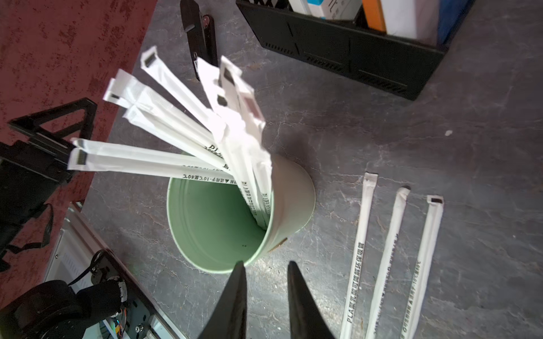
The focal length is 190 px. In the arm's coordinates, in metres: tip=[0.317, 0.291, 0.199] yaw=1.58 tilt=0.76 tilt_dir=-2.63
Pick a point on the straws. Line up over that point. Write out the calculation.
Straws: pixel (132, 159)
Where the gripper would land: (325, 231)
Error right in the image ≈ -0.109 m
Error up in the image ≈ 0.062 m
Image right, in the arm's axes = (cos(yaw), sin(yaw)) = (cos(1.58), sin(1.58)) = (-0.009, 1.000)
Image up, in the arm's axes = (-sin(yaw), cos(yaw)) = (-1.000, -0.009)
Move = error right × image right + error up × image up = -0.109 × (-0.009, 1.000) + 0.062 × (-1.000, -0.009) = (-0.061, -0.110) m
Goal = tip + move = (0.317, 0.291) + (-0.061, -0.110) = (0.256, 0.181) m
Distance to move = √((-0.061)² + (-0.110)²) = 0.126 m
Lined up before the move (within 0.02 m)? 0.126 ≥ 0.02, so no
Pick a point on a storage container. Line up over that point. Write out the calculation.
Storage container: pixel (205, 223)
Where the gripper would land: (325, 231)
Error right in the image ≈ -0.100 m
Error up in the image ≈ 0.014 m
Image right, in the arm's axes = (cos(yaw), sin(yaw)) = (cos(1.58), sin(1.58)) = (-0.009, 1.000)
Image up, in the arm's axes = (-sin(yaw), cos(yaw)) = (-1.000, -0.009)
Move = error right × image right + error up × image up = -0.100 × (-0.009, 1.000) + 0.014 × (-1.000, -0.009) = (-0.013, -0.100) m
Goal = tip + move = (0.317, 0.291) + (-0.013, -0.100) = (0.304, 0.191) m
Distance to move = √((-0.013)² + (-0.100)²) = 0.101 m
Lined up before the move (within 0.02 m)? 0.101 ≥ 0.02, so no
